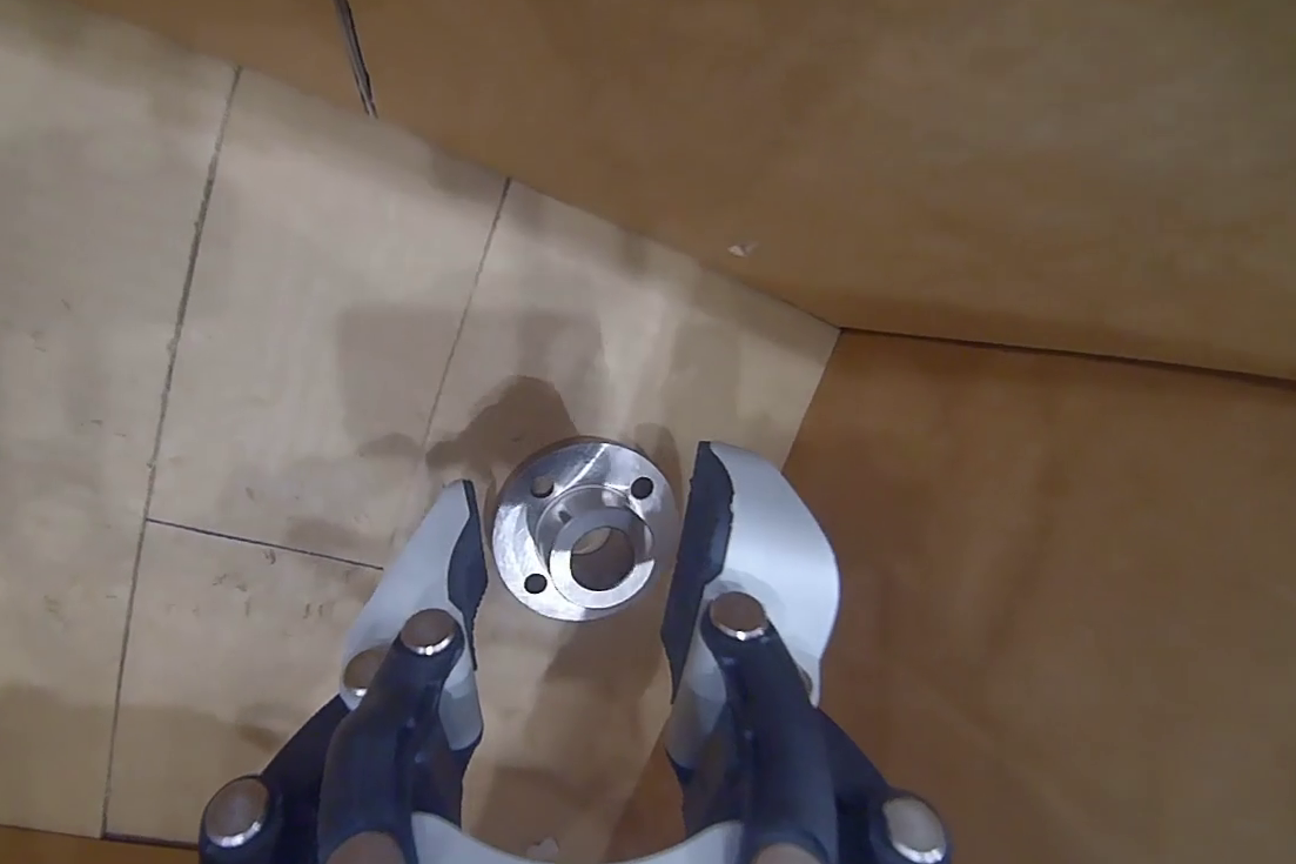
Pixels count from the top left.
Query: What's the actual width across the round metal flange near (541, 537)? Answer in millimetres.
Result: 55 millimetres
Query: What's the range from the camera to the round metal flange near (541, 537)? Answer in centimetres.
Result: 16.0 centimetres
